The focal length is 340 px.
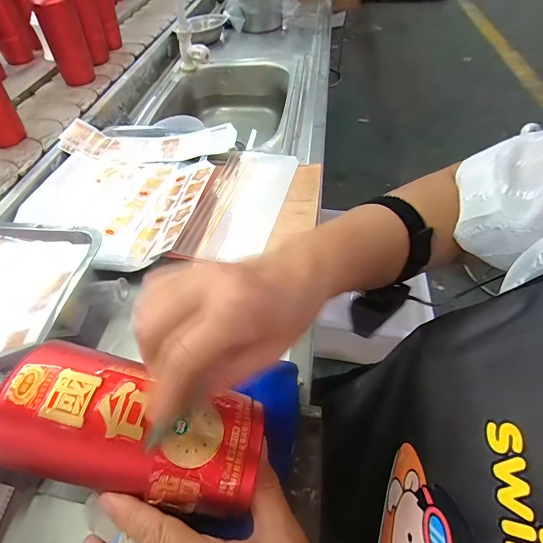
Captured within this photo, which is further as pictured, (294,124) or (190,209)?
(294,124)

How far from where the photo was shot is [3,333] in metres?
0.32

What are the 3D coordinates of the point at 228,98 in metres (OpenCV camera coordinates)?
(-0.122, -0.467, 0.885)

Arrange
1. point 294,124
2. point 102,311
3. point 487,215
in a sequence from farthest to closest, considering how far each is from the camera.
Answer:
point 294,124, point 102,311, point 487,215

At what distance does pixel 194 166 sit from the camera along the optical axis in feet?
1.79

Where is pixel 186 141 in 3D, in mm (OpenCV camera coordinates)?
(-162, -243, 605)

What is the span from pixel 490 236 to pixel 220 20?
1.04 metres

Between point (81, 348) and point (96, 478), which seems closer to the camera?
point (96, 478)

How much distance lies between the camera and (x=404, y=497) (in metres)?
0.25

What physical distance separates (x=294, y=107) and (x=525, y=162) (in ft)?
1.73

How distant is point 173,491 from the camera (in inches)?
7.83

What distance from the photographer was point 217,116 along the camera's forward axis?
896mm

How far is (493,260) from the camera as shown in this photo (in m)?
0.29

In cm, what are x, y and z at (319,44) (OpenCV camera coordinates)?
(12.1, -61.5, 91.4)

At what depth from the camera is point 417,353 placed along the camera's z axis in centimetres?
27.7

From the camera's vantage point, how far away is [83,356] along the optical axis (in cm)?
22.5

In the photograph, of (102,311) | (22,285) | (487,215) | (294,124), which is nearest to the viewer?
(487,215)

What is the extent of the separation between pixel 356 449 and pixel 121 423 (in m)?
0.24

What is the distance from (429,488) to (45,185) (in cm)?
62.8

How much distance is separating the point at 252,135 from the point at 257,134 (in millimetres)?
22

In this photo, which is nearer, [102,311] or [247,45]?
[102,311]

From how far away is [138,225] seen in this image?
47.8 cm

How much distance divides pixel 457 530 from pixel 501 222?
0.656 ft
